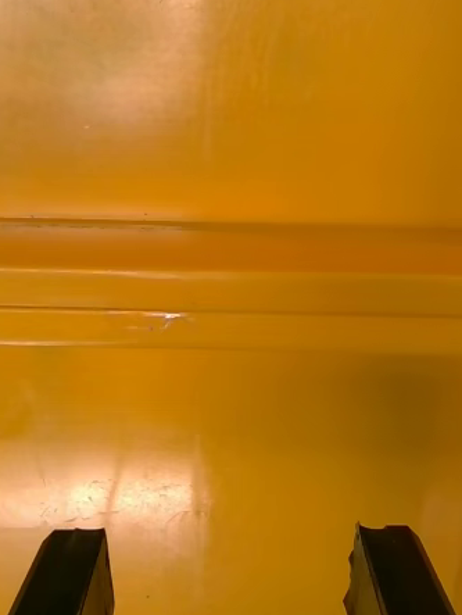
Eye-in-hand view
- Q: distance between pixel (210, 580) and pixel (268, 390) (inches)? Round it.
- Looks like 5 in.
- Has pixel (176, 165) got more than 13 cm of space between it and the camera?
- yes
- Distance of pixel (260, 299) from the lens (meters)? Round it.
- That's 0.19 m.
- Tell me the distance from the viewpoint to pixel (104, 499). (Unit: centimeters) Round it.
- The camera is 30 cm from pixel (104, 499).
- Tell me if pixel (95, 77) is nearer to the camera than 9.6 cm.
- no
